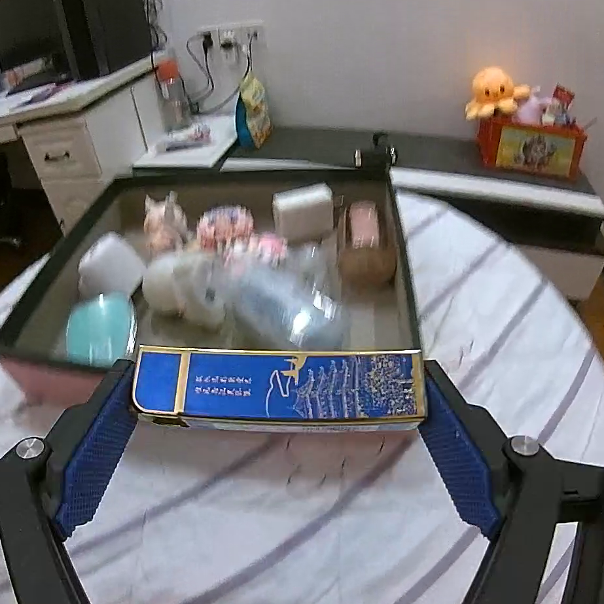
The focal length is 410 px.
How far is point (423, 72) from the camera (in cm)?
114.5
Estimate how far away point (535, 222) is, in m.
0.967
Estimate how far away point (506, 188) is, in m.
0.971
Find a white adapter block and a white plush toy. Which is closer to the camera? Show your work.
White adapter block: at (303, 207), depth: about 34.8 cm
White plush toy: at (177, 290), depth: about 27.7 cm
Depths: 27.7 < 34.8
Answer: white plush toy
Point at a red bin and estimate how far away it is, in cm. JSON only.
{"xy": [531, 146], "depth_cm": 97.6}
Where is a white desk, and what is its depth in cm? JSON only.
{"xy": [66, 127], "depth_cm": 101.6}
